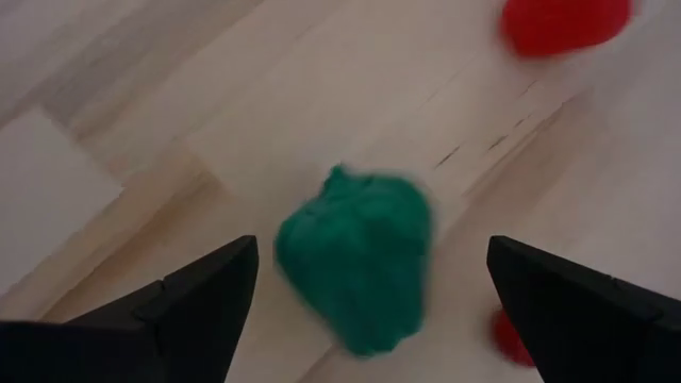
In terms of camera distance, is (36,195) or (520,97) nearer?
(36,195)

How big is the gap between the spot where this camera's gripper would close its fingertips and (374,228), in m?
0.019

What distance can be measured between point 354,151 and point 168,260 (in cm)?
7.8

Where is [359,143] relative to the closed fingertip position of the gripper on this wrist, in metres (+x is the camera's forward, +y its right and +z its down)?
(0.023, -0.004, -0.039)

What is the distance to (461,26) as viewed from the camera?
0.462ft

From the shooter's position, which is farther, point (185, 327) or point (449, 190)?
point (449, 190)

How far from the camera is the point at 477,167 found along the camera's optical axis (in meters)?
0.140

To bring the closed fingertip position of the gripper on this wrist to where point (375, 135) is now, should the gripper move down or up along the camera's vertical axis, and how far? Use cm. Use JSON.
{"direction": "up", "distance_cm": 4.2}

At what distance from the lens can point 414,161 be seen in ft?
0.446

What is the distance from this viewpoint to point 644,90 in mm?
156

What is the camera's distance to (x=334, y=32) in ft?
0.433

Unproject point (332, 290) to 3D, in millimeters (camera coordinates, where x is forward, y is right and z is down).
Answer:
(95, -3, 27)

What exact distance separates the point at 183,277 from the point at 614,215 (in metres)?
0.173

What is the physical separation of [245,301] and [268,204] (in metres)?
0.040

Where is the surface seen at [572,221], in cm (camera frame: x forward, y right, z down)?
(14.7, 9.9, 1.2)

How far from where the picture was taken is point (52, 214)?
114mm

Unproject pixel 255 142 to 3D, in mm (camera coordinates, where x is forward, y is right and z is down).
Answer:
(126, -32, -19)

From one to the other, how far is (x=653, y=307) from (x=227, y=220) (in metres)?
0.116

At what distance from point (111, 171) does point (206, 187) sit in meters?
0.032

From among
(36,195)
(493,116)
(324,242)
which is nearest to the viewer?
(324,242)

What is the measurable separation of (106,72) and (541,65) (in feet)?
0.557

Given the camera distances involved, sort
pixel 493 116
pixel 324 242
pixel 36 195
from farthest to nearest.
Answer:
pixel 493 116 → pixel 36 195 → pixel 324 242

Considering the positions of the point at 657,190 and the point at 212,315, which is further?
the point at 657,190

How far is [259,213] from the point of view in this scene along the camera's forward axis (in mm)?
126

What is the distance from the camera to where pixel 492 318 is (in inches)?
5.49

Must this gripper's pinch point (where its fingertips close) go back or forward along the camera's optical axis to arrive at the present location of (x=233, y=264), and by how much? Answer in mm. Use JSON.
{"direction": "back", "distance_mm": 23}

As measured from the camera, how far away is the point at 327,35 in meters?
0.131
